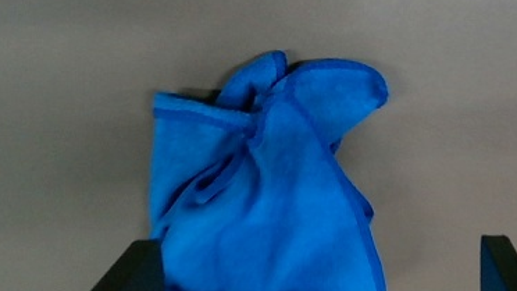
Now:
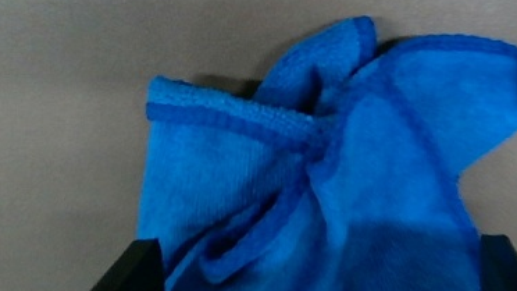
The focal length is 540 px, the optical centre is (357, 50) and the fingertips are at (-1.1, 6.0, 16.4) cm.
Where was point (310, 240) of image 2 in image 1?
[251, 179]
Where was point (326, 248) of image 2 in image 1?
[261, 183]
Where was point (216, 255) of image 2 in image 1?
[201, 189]
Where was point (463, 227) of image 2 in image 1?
[336, 169]
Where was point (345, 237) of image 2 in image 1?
[271, 177]
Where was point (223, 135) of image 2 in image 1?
[200, 125]
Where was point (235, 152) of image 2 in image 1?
[208, 134]
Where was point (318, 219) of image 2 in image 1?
[255, 167]
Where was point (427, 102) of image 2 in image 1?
[316, 99]
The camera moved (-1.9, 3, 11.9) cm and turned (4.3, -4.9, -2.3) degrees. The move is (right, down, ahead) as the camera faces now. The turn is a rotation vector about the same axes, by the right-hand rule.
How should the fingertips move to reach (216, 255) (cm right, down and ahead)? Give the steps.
Match in image 1: (201, 189)
Lens distortion: small
Without the rotation = (201, 189) rotated by (-4.3, 4.9, 2.3) degrees = (241, 224)
Disparity in y = 224 - 255 = -31 px
Pixels from centre = 224 - 50 = 174 px
Depth = (focal length * move down - pixels from centre * move ahead) / disparity = (540 * 3 - 174 * 11.9) / (-31) = (1620 - 2070.6) / (-31) = -450.6 / (-31) = 14.5 cm
Right of the camera = (x - centre x) * depth / focal length = (216 - 357) * 14.5 / 540 = -3.8 cm
Down from the camera = (y - centre y) * depth / focal length = (255 - 50) * 14.5 / 540 = 5.5 cm
From the fingertips = (right, down, depth) - fingertips = (-3.8, 5.5, 14.5) - (-1.1, 6.0, 16.4) = (-2.7, -0.5, -1.9) cm
Between the fingers? maybe
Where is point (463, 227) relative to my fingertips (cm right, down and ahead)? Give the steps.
Match in image 1: (336, 169)
Lens distortion: small
Without the rotation = (336, 169) rotated by (-4.3, 4.9, 2.3) degrees = (377, 212)
Disparity in x = 377 - 463 = -86 px
Pixels from centre = 377 - 357 = 20 px
Depth = (focal length * move right - pixels from centre * move ahead) / disparity = (540 * (-1.9) - 20 * 11.9) / (-86) = (-1026 - 238) / (-86) = -1264 / (-86) = 14.7 cm
Right of the camera = (x - centre x) * depth / focal length = (463 - 357) * 14.7 / 540 = 2.9 cm
Down from the camera = (y - centre y) * depth / focal length = (227 - 50) * 14.7 / 540 = 4.8 cm
From the fingertips = (right, down, depth) - fingertips = (2.9, 4.8, 14.7) - (-1.1, 6.0, 16.4) = (4.0, -1.2, -1.7) cm
Between the fingers? maybe
